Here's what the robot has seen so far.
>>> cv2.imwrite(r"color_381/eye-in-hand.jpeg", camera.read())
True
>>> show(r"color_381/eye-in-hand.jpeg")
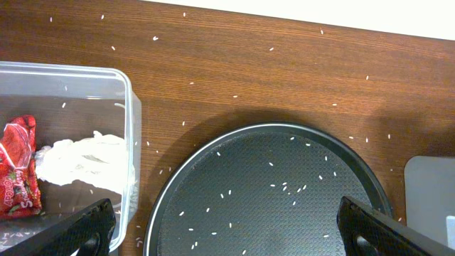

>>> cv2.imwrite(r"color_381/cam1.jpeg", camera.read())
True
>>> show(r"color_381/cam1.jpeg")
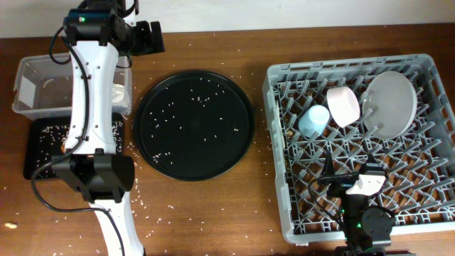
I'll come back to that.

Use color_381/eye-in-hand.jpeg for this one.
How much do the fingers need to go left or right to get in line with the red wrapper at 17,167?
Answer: Left: 27.2 centimeters
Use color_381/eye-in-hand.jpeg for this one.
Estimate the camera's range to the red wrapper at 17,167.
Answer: 29.5 centimeters
